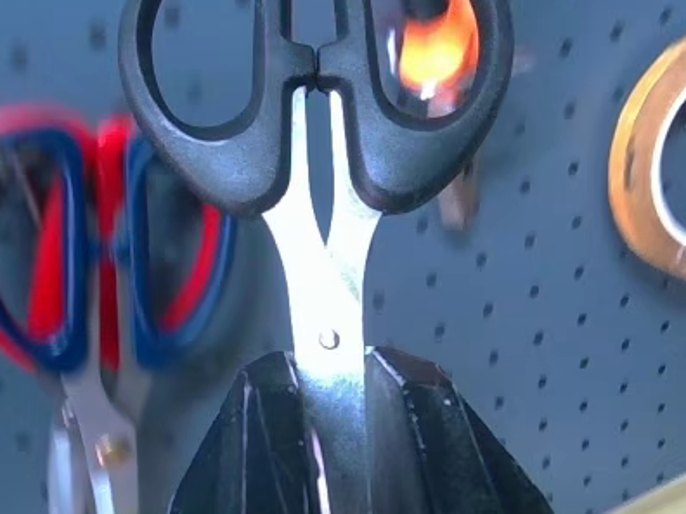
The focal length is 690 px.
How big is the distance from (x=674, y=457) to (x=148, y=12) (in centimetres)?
37.9

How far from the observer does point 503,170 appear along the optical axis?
0.930 ft

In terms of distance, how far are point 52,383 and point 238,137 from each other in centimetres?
16.5

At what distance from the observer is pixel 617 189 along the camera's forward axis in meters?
0.296

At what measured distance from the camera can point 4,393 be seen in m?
0.224

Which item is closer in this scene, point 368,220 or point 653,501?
point 368,220

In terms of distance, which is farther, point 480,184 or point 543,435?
point 543,435

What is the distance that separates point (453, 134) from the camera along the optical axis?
0.352ft

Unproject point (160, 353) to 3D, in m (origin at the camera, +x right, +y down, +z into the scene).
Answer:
(-0.060, 0.032, 0.220)

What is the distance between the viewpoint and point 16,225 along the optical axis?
20.9 cm

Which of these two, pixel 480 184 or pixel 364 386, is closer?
pixel 364 386

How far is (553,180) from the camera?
11.62 inches

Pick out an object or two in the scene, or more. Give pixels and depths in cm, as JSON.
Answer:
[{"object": "black scissors", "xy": [321, 87], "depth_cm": 10.9}]

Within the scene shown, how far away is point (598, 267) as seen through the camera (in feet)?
1.047

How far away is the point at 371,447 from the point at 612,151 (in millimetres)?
234

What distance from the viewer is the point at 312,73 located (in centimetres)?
10.6

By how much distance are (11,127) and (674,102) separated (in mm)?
243

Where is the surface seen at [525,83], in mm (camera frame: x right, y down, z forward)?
(69, -66, 277)
